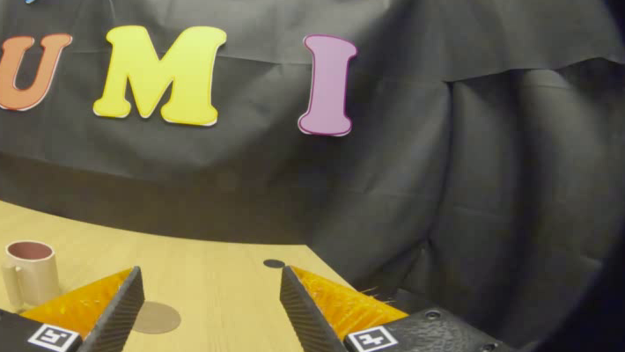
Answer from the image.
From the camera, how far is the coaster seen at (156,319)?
Approx. 33.7 centimeters
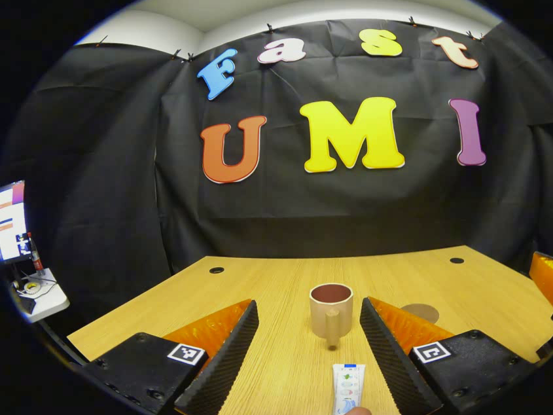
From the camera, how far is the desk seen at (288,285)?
Approx. 50.7 centimeters
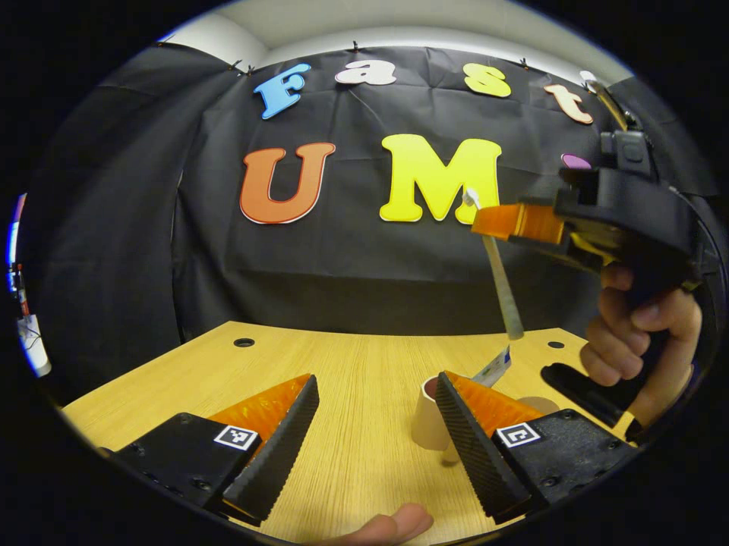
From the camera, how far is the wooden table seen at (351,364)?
Approx. 43.4 centimeters
